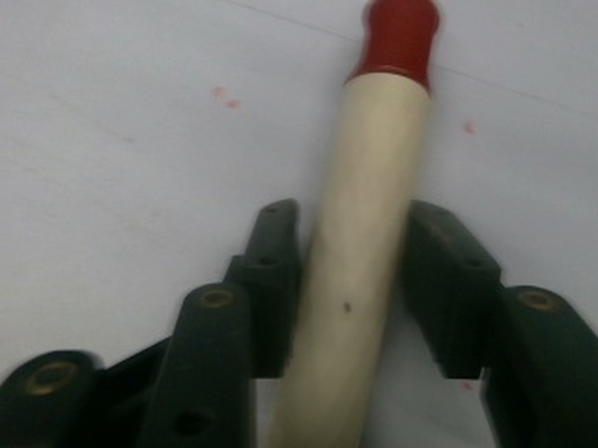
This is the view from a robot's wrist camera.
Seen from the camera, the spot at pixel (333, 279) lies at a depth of 82 mm.
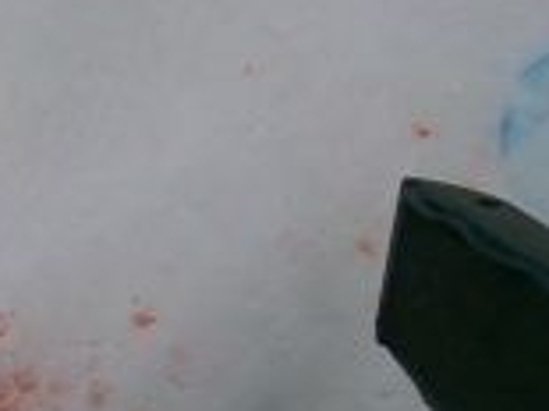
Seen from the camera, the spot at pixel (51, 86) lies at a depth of 189 mm.
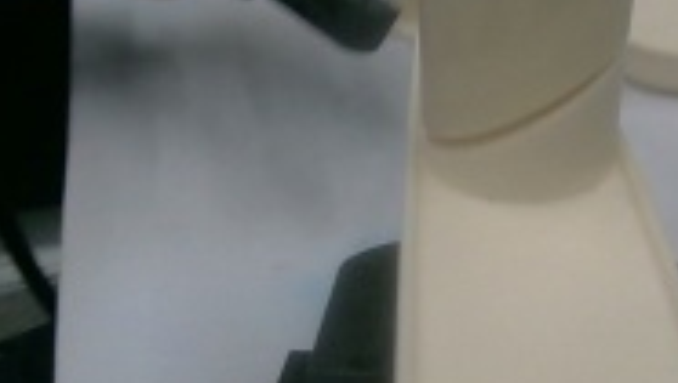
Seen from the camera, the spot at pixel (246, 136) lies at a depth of 322 mm.
